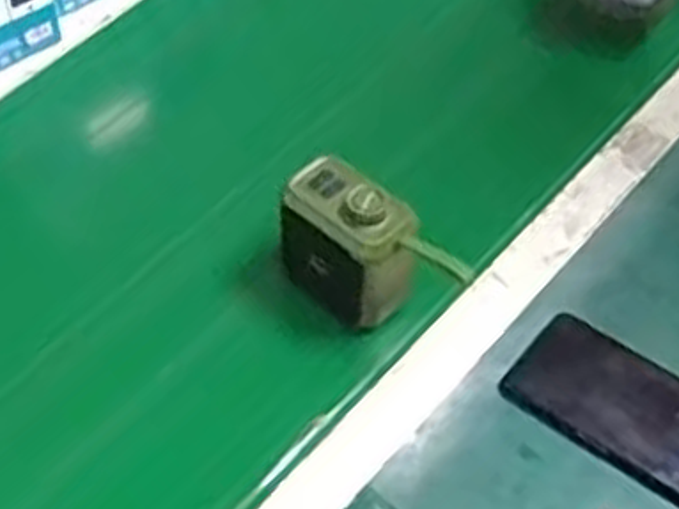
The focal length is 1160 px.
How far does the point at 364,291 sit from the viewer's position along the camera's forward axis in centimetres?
75.3

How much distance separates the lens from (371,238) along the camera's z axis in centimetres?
72.4

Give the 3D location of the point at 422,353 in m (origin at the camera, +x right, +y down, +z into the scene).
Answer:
(0.054, 0.065, 0.767)

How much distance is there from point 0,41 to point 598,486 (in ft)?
1.861

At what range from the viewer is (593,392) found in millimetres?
754

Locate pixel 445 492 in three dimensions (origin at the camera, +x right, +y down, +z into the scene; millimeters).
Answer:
(63, 143, 711)

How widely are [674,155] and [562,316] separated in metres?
0.193

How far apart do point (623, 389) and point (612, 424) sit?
0.087 ft

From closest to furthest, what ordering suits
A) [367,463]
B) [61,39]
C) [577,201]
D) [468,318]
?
[367,463]
[468,318]
[577,201]
[61,39]

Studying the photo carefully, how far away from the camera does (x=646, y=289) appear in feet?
2.629

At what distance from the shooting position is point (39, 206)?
41.83 inches

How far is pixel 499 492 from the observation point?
713 millimetres

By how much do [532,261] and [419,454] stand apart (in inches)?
6.88

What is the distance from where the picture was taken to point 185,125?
1.144 meters

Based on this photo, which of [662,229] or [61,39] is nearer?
[662,229]

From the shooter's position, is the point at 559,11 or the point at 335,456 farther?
the point at 559,11

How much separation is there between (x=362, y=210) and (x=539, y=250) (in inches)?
6.35

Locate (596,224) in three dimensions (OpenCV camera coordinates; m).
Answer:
(0.184, -0.022, 0.855)

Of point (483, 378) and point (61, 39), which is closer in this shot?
point (483, 378)

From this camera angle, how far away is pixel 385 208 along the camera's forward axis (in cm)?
73.4

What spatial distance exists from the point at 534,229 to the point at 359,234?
173 millimetres

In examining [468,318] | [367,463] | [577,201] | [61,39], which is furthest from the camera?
[61,39]

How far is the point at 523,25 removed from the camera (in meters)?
1.045
